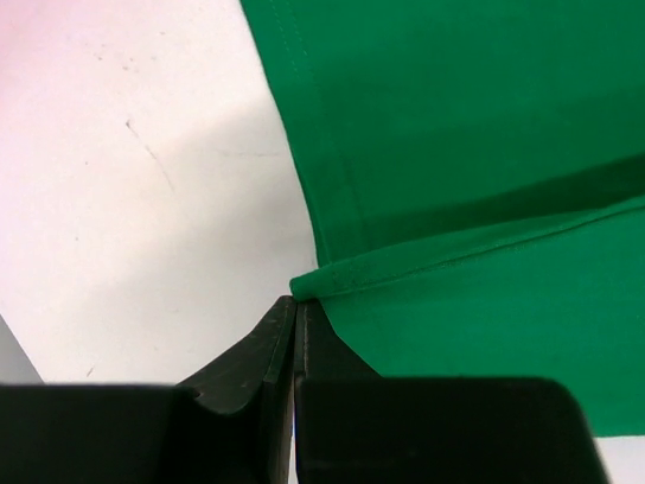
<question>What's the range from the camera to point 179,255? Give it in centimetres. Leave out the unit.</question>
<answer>24.3</answer>
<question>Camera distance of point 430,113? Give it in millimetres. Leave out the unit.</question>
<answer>179</answer>
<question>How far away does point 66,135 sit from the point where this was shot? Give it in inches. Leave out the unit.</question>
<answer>9.5</answer>
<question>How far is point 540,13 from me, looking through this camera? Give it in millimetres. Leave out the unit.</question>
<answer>157</answer>
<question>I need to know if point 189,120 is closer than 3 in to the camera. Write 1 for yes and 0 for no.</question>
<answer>0</answer>
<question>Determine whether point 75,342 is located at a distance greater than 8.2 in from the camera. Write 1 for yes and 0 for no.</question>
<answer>1</answer>
